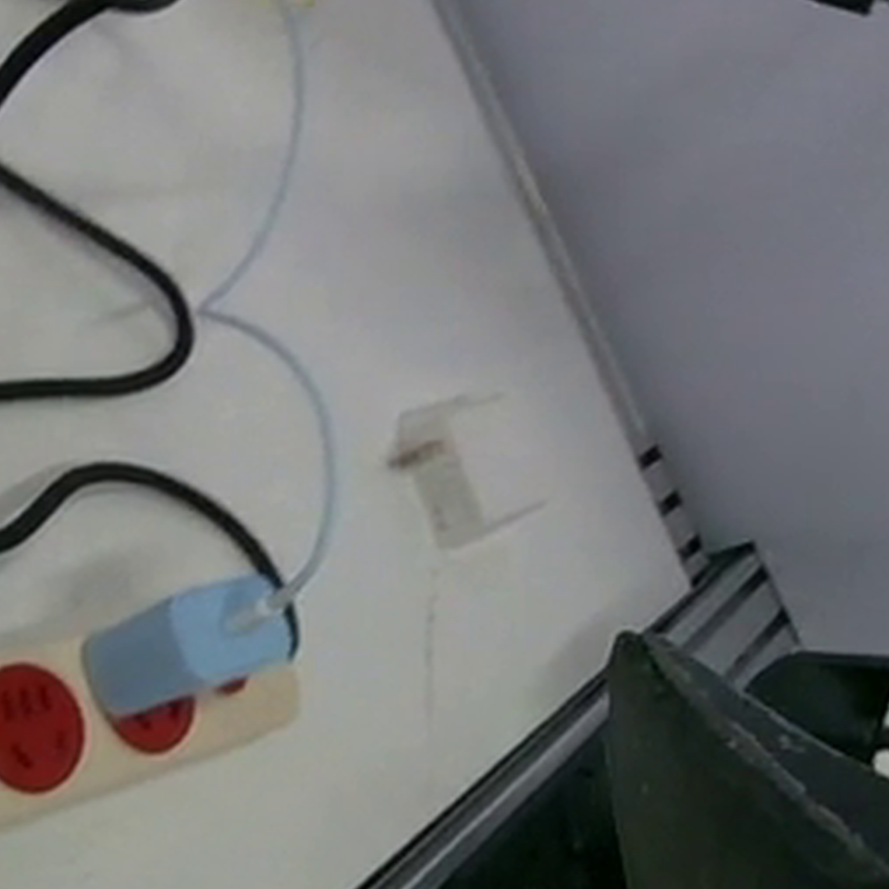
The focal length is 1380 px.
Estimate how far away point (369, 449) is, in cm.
58.7
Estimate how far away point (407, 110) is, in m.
0.703
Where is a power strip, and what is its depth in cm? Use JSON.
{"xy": [43, 747], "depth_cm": 38.3}
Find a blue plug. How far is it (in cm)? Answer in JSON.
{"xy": [197, 642], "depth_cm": 38.1}
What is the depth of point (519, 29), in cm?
82.0
